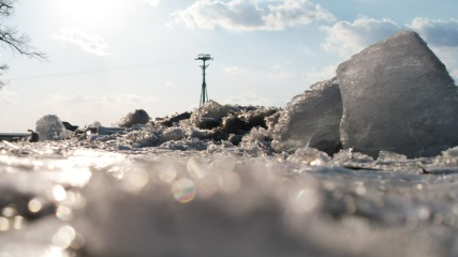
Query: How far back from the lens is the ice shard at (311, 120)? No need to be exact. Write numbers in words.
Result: three hundred forty-seven centimetres
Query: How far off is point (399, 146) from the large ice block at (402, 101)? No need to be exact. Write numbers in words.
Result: twenty-one centimetres
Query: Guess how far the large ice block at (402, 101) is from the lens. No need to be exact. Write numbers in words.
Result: two hundred eighty-nine centimetres
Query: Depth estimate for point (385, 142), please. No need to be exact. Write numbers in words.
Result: two hundred ninety-one centimetres
